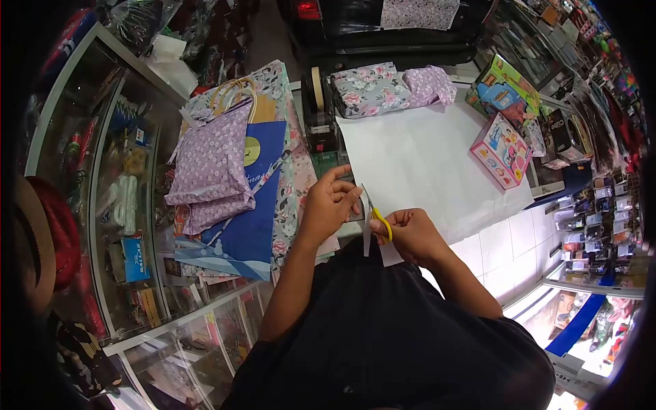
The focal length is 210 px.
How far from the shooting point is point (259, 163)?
16.29 inches

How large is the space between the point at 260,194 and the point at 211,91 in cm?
35.6

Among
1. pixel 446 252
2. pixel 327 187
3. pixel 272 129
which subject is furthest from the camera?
pixel 272 129

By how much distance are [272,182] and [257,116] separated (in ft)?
0.55

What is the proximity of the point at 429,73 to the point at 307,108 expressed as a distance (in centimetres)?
30.3

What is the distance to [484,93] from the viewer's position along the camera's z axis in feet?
1.19

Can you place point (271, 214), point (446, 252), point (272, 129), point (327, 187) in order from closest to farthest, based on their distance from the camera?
point (446, 252)
point (327, 187)
point (271, 214)
point (272, 129)

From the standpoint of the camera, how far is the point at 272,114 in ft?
1.40

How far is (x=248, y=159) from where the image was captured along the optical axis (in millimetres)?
417

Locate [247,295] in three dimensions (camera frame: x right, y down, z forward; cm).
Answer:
(-48.7, 52.2, 100.3)

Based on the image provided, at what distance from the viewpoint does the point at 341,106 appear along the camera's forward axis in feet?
1.33

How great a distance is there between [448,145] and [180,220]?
640 millimetres

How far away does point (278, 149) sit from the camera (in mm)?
414

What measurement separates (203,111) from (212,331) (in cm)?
73.7

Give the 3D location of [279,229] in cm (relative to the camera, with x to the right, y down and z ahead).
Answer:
(-10.9, 5.5, 39.4)

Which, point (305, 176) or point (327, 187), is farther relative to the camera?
point (305, 176)

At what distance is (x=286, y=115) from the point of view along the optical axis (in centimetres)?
42.2

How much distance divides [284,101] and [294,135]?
92mm

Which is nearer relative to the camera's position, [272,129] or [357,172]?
[357,172]

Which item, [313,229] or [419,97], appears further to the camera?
[419,97]

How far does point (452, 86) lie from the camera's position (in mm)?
386

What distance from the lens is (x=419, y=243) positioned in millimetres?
295

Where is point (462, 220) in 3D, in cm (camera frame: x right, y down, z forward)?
(26.8, 4.0, 38.6)
